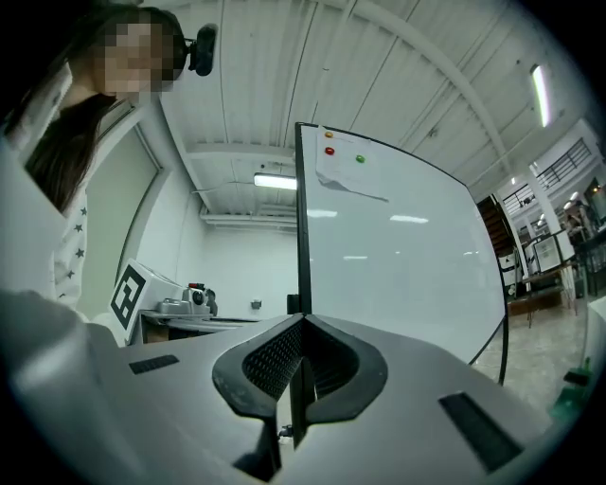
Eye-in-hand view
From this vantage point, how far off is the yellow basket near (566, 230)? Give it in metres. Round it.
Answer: Not in view
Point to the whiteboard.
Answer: (398, 255)
